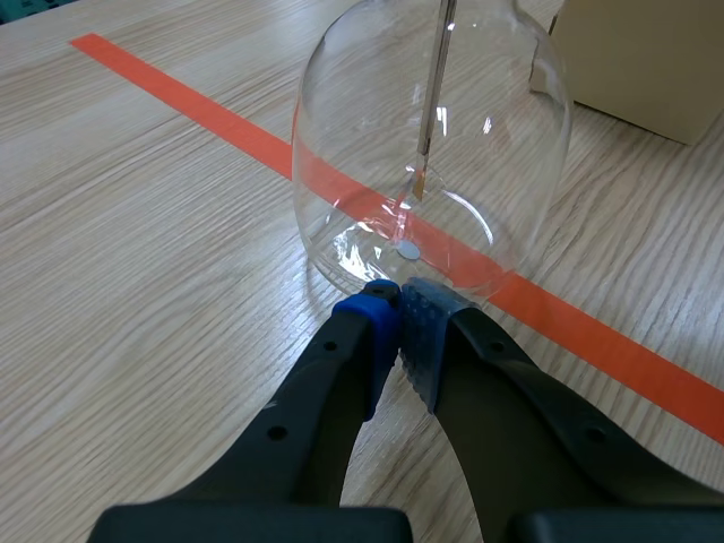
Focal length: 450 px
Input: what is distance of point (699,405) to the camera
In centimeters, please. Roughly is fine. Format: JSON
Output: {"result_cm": 15}
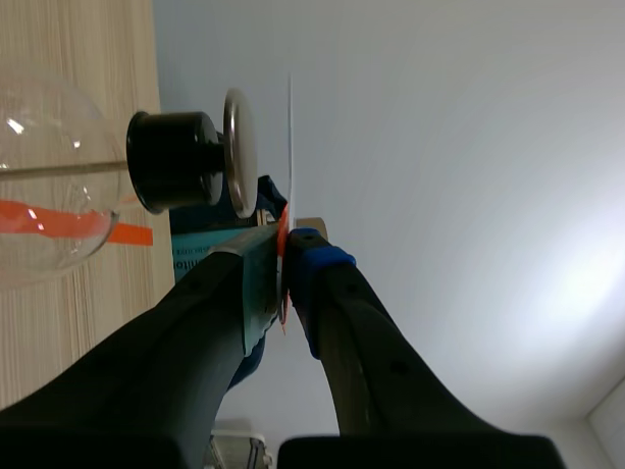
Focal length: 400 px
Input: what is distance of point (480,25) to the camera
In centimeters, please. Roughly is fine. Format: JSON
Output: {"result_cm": 82}
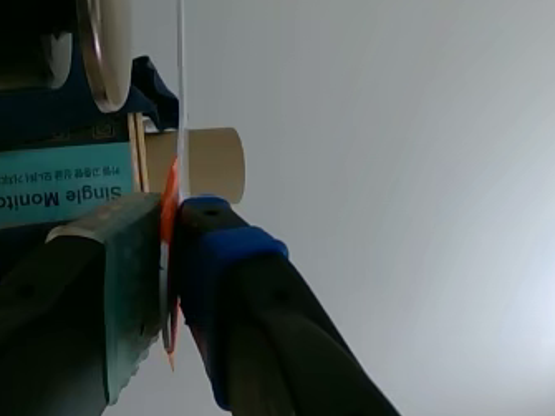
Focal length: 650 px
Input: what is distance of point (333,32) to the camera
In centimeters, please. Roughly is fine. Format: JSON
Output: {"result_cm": 101}
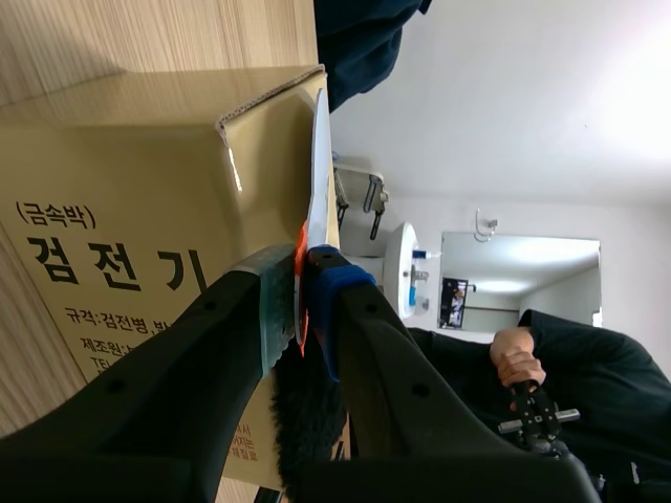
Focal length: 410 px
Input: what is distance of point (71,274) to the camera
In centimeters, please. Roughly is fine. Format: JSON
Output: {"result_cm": 15}
